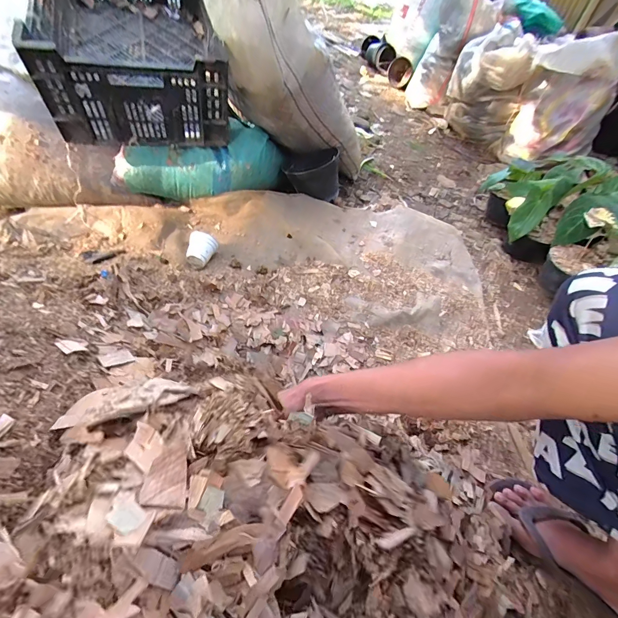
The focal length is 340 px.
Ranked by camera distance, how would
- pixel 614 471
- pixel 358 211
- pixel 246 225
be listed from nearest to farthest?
pixel 614 471 → pixel 246 225 → pixel 358 211

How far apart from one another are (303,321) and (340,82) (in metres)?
1.46

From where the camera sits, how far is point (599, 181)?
3.168ft

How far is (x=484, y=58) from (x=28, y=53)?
1340 mm

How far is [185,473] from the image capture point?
31.3 centimetres

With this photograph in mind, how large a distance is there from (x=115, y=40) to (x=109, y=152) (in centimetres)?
33.9

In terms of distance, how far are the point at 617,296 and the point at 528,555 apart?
0.46m

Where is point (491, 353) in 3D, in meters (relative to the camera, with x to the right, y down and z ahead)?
(0.209, 0.051, 0.387)

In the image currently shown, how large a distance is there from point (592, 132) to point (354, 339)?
122.2 centimetres

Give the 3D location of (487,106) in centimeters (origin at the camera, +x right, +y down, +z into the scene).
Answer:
(72.0, -81.7, 136.1)

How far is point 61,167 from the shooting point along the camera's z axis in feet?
2.94

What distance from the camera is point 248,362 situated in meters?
0.67

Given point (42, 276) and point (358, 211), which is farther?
point (358, 211)

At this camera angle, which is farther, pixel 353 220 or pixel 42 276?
pixel 353 220

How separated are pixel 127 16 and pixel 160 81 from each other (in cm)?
52.7

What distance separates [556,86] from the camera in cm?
121.8

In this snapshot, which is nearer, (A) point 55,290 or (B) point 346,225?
(A) point 55,290

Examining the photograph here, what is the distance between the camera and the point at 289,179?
102.7 centimetres

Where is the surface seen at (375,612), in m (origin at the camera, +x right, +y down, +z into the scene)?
(0.071, 0.325, 0.362)

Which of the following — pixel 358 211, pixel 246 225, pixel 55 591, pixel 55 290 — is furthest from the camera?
pixel 358 211

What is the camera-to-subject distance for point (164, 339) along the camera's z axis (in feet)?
1.93

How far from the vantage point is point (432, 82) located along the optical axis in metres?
1.58

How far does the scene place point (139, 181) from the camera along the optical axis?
93.6cm
